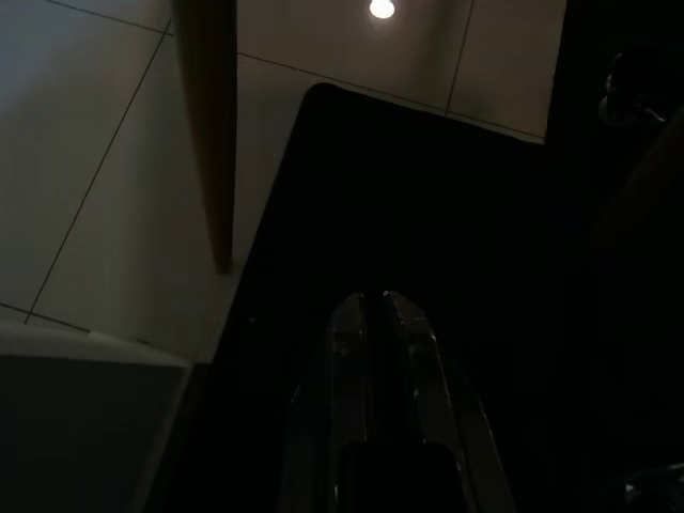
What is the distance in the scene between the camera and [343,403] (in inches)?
2.82

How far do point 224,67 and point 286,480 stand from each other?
0.358 meters

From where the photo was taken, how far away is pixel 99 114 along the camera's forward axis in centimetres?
79.9

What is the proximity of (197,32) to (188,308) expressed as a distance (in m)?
0.496

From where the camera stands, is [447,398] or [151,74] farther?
[151,74]

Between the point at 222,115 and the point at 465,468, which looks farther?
the point at 222,115

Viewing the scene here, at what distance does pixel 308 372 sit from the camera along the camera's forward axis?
80 mm

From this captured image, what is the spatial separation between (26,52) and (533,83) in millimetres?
1010

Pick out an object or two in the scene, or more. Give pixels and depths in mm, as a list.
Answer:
- table leg (211, 128): 408 mm

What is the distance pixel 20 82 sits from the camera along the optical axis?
2.660 feet

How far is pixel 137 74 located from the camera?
0.831 metres

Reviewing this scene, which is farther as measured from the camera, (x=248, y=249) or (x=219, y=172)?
(x=248, y=249)

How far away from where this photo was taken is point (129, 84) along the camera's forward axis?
0.823m

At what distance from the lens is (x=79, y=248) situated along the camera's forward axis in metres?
0.726

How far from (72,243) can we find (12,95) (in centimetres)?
33.3

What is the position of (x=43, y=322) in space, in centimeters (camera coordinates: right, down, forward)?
(-50.4, 11.4, 69.3)

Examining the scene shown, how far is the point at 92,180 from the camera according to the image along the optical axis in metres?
0.764

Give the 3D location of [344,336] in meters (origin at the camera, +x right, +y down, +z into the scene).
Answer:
(-0.001, 0.017, 0.086)
